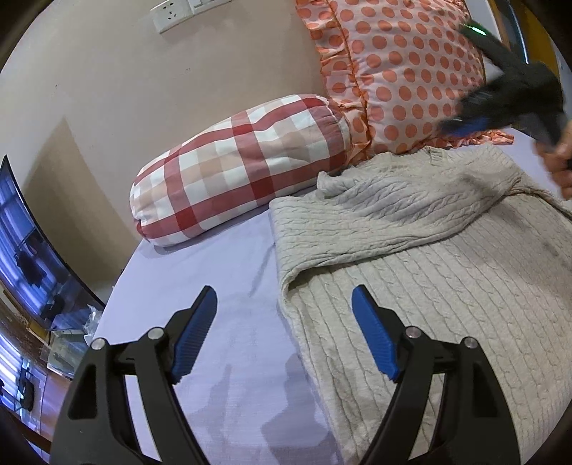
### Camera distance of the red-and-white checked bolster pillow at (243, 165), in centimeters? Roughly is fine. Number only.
32

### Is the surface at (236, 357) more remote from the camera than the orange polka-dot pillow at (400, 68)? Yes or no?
No.

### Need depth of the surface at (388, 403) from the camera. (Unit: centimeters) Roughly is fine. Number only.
10

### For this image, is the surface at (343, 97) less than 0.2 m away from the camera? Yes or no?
No.

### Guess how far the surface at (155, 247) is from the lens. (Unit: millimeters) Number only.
407

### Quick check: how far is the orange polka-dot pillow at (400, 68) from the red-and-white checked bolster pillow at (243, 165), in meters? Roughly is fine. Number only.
0.34

